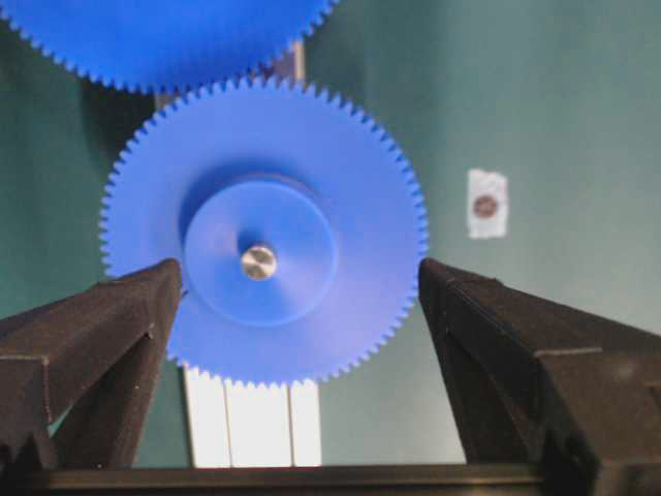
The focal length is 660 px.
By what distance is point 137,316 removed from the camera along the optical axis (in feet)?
0.438

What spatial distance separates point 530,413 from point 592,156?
23.5 centimetres

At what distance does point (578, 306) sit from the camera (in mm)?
326

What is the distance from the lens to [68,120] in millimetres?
304

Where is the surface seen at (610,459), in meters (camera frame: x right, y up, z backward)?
(0.036, -0.027, -0.081)

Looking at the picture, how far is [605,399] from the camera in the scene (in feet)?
0.293

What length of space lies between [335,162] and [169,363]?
0.503 ft

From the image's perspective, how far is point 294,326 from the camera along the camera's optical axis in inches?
10.19

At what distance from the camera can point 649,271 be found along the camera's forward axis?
32.0cm

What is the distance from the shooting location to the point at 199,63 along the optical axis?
9.95 inches

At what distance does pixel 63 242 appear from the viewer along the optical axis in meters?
0.319

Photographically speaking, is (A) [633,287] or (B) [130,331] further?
(A) [633,287]

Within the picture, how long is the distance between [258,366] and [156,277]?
129 mm

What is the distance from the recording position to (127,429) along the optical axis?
13.1 cm

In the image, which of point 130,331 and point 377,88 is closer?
point 130,331

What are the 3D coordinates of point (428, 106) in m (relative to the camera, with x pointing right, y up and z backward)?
(0.050, 0.062, -0.299)

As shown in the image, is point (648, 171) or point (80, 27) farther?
point (648, 171)

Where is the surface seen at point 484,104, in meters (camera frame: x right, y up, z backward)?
(0.076, 0.063, -0.298)

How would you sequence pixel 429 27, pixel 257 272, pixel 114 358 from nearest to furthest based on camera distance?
pixel 114 358 → pixel 257 272 → pixel 429 27

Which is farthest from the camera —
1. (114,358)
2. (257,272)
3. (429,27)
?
(429,27)

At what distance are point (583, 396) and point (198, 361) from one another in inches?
7.79

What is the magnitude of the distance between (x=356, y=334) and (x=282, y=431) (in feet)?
0.335

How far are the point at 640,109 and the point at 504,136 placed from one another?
6.2 cm
